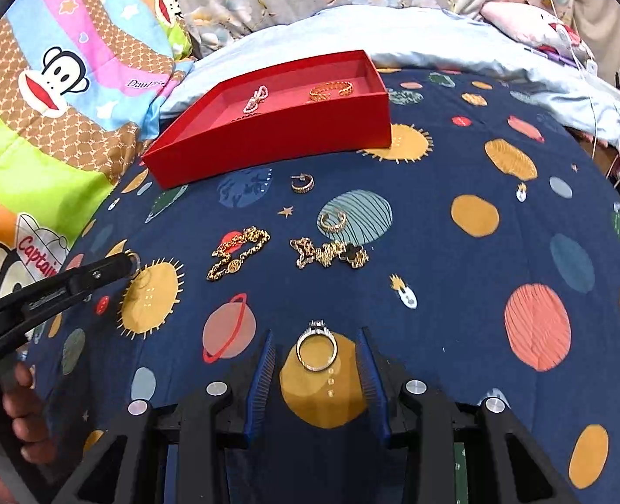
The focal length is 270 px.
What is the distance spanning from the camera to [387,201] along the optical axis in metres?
0.174

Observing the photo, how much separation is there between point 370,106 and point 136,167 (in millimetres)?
379

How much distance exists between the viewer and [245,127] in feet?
0.666

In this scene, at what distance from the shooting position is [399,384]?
3.01 inches

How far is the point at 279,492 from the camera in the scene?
0.084 metres

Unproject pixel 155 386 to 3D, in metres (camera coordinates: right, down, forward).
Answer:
(-0.095, 0.080, 0.130)

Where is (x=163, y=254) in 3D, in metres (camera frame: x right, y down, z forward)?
(-0.121, 0.001, 0.200)

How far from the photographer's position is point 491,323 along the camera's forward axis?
10.9cm

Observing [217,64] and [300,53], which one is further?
[217,64]

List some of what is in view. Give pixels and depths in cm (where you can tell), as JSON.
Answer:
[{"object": "gold chain bracelet", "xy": [238, 252]}, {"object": "small hoop earring", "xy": [302, 182]}, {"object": "silver ring", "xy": [316, 347]}, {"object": "monkey-cartoon blanket", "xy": [52, 72]}, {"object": "gold band ring", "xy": [332, 222]}, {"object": "navy bedsheet", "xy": [466, 257], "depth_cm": 13.5}]

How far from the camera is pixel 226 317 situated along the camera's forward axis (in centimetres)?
14.9

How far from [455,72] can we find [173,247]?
485 millimetres

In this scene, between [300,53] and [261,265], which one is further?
[300,53]

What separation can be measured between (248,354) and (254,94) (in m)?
0.408

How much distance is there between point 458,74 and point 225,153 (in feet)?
1.286

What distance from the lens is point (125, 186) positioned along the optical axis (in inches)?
12.92

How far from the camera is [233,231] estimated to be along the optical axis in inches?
7.63

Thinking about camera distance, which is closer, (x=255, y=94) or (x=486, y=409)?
(x=486, y=409)
